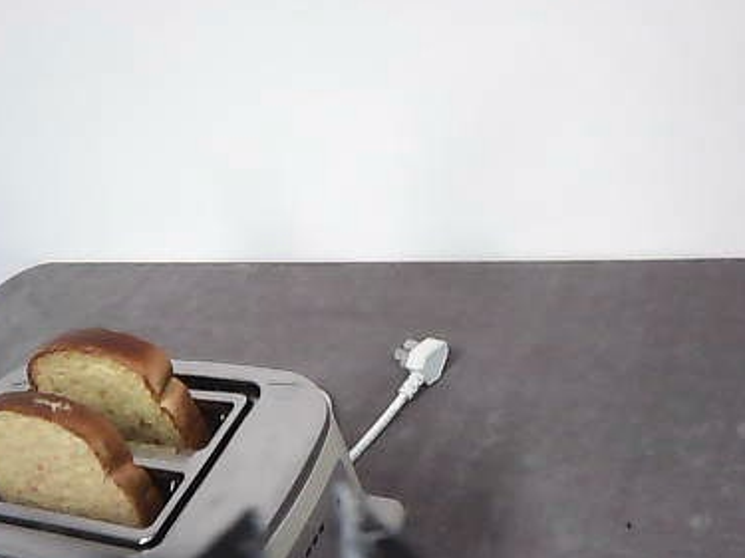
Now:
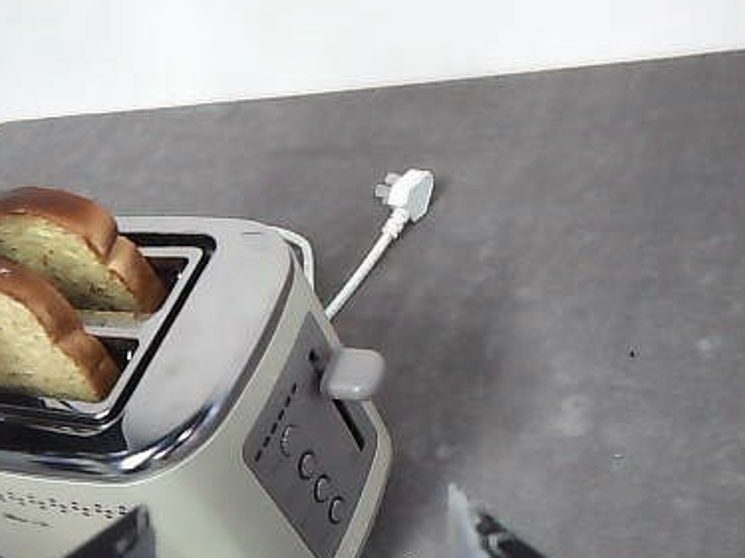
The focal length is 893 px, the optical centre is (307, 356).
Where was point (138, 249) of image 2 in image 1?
[188, 390]
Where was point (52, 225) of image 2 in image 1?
[116, 364]
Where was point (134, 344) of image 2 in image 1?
[178, 477]
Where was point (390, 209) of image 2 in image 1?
[407, 372]
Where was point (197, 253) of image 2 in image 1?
[242, 398]
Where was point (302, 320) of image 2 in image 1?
[333, 467]
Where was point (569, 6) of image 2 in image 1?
[576, 208]
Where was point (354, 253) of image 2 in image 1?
[371, 409]
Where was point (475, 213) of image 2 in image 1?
[485, 382]
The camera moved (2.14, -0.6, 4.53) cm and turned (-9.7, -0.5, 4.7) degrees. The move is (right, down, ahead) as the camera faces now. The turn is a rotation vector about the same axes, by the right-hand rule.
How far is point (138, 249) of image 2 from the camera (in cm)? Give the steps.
In image 1: (188, 390)
Lens distortion: small
Corrected for the turn = (188, 390) rotated by (9.7, 0.5, -4.7) degrees = (192, 248)
Disparity in x = 192 - 138 = 54 px
Pixels from centre = 192 - 307 = -115 px
Depth = (focal length * move right - pixels from centre * move ahead) / disparity = (893 * 2.14 - (-115) * 4.53) / 54 = (1911.02 - (-520.95)) / 54 = 2431.97 / 54 = 45.0 cm
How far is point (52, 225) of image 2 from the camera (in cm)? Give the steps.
In image 1: (116, 364)
Lens distortion: small
Corrected for the turn = (116, 364) rotated by (9.7, 0.5, -4.7) degrees = (117, 227)
Disparity in x = 117 - 52 = 65 px
Pixels from centre = 117 - 307 = -190 px
Depth = (focal length * move right - pixels from centre * move ahead) / disparity = (893 * 2.14 - (-190) * 4.53) / 65 = (1911.02 - (-860.7)) / 65 = 2771.72 / 65 = 42.6 cm
